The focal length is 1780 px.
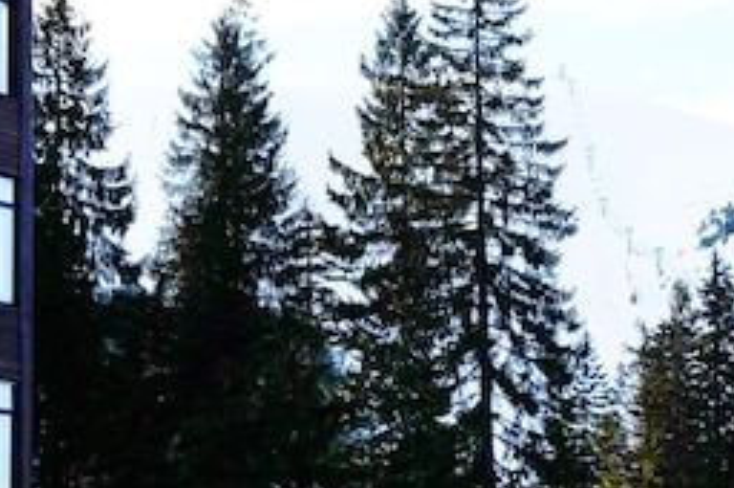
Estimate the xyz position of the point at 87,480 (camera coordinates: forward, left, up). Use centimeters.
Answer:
(4132, 630, -538)

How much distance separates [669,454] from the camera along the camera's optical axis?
72.1 metres

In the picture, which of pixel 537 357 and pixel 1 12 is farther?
pixel 537 357

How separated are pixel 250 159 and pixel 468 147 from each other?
733cm

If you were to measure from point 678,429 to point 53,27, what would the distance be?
3657 cm

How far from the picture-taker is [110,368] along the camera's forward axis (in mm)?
41007

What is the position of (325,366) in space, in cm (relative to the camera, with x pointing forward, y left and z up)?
(4285, 98, -291)

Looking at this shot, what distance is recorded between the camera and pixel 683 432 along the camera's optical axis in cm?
7213

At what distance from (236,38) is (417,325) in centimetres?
1057

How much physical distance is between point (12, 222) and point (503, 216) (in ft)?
45.1

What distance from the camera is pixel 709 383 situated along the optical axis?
245ft

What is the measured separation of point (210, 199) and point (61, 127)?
4.18 m

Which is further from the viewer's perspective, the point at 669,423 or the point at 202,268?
the point at 669,423

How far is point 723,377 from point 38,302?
136ft

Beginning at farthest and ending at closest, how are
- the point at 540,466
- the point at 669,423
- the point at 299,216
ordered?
1. the point at 669,423
2. the point at 299,216
3. the point at 540,466

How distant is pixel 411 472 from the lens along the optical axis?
124 feet

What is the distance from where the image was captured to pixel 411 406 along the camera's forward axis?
37.2 m

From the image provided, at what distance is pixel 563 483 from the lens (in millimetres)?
37480

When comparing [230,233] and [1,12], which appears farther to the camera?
[230,233]

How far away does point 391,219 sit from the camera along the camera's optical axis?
40745 mm

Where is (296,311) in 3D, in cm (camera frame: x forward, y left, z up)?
(4349, 168, -163)

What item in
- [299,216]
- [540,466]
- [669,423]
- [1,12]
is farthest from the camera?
[669,423]

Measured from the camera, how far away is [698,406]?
7307 centimetres
